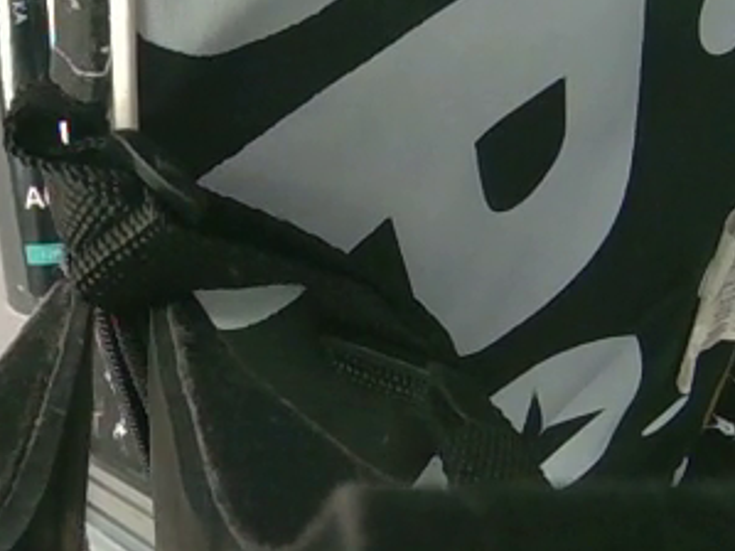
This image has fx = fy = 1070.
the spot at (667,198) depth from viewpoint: 24.4 centimetres
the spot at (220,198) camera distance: 13.6 centimetres
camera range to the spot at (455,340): 20.7 centimetres
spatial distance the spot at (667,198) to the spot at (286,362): 11.8 centimetres
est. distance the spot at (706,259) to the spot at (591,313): 4.5 centimetres
